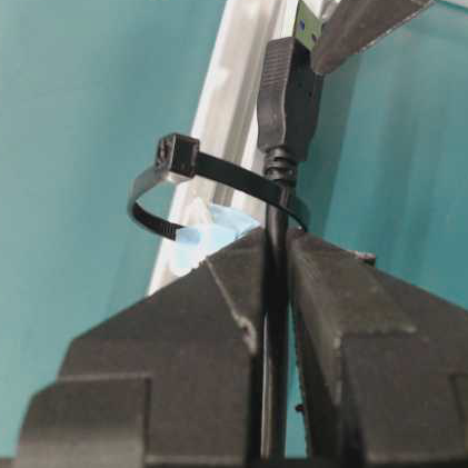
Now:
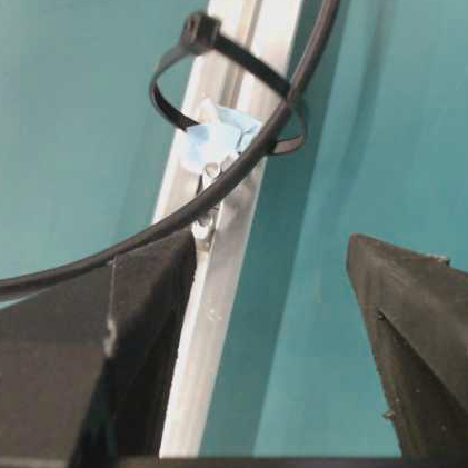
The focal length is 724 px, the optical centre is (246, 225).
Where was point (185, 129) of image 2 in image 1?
[173, 236]
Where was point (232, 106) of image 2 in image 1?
[227, 203]
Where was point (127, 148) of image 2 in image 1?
[113, 247]
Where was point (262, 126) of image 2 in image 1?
[260, 223]
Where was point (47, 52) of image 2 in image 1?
[26, 148]
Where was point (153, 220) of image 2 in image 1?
hidden
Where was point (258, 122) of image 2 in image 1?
[255, 221]
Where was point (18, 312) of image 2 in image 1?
on the gripper
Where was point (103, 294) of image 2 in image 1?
on the gripper
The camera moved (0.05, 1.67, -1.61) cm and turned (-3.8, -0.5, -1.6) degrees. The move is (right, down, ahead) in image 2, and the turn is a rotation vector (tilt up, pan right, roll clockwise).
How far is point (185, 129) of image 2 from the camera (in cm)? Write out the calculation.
Match in image 1: (173, 236)
Lens distortion: small
Without the rotation = (173, 236) rotated by (3.8, 0.5, 1.6) degrees = (180, 186)
Shift in y = 186 − 129 = 57 px
Pixels from centre = 186 − 225 = -39 px
Depth = (focal length × move down − pixels from centre × move ahead) ÷ shift = (724 × 1.67 − (-39) × (-1.61)) ÷ 57 = (1209.08 − 62.79) ÷ 57 = 1146.29 ÷ 57 = 20.1 cm
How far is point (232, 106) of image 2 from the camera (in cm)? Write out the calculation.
Match in image 1: (227, 203)
Lens distortion: small
Without the rotation = (227, 203) rotated by (3.8, 0.5, 1.6) degrees = (235, 154)
Shift in y = 154 − 106 = 48 px
Pixels from centre = 154 − 225 = -71 px
Depth = (focal length × move down − pixels from centre × move ahead) ÷ shift = (724 × 1.67 − (-71) × (-1.61)) ÷ 48 = (1209.08 − 114.31) ÷ 48 = 1094.77 ÷ 48 = 22.8 cm
